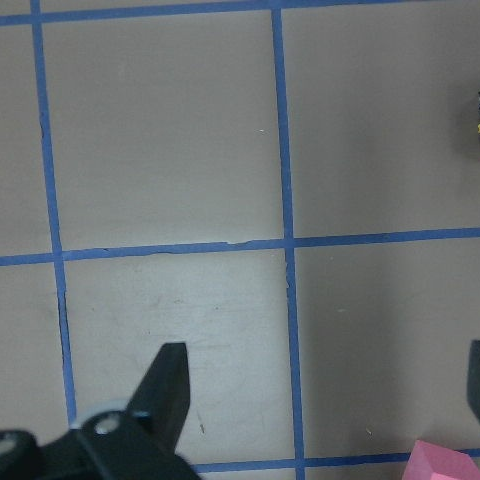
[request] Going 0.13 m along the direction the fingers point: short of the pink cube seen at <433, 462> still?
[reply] Yes
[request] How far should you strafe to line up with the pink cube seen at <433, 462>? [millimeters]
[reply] 120 right
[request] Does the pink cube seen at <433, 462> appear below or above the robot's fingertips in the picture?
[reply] Below
